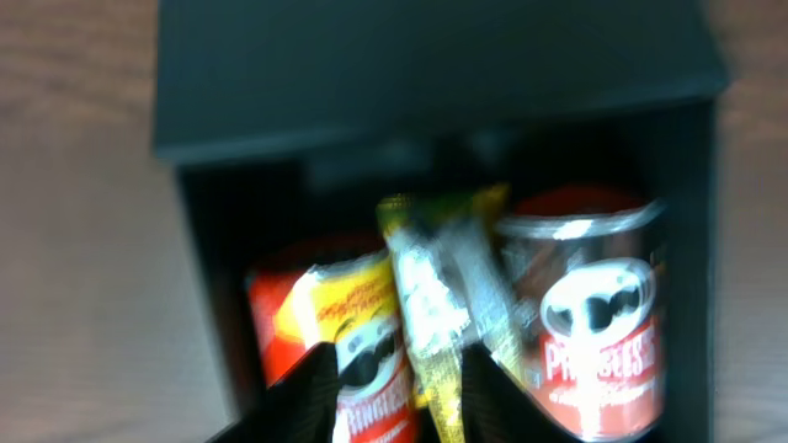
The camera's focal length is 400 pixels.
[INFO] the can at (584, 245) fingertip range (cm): 10
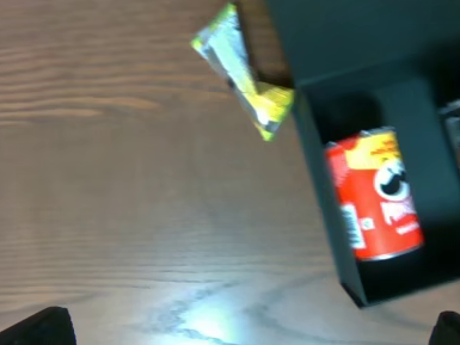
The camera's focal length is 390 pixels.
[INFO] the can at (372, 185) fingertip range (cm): 24
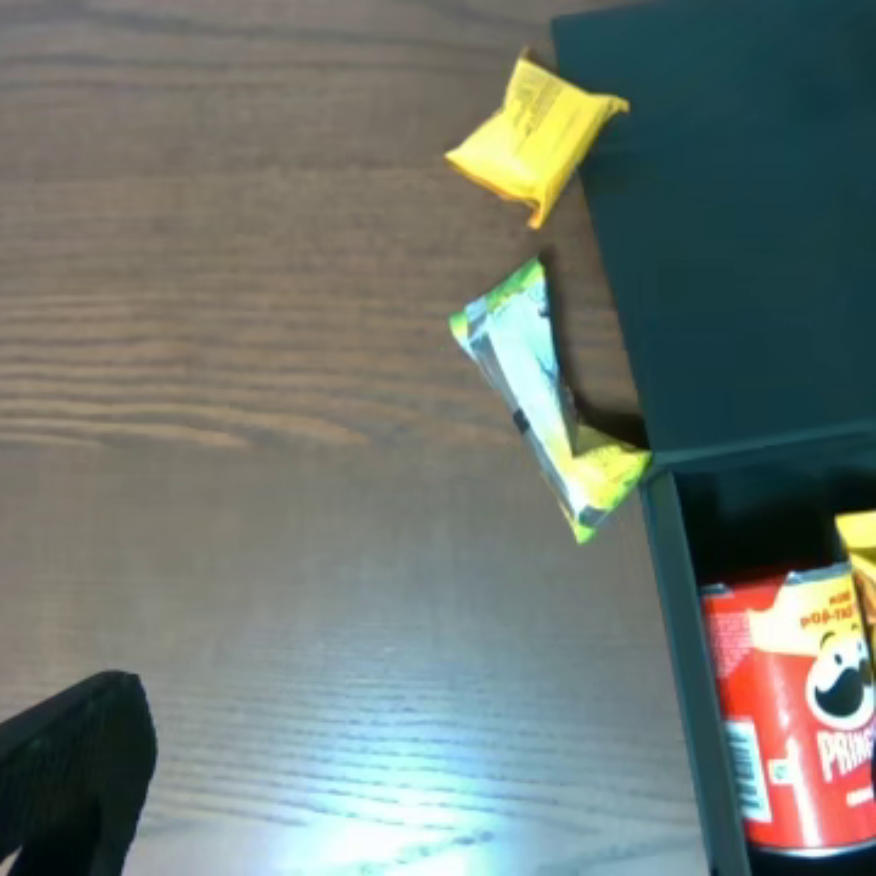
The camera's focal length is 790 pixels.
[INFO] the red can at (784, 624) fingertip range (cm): 23
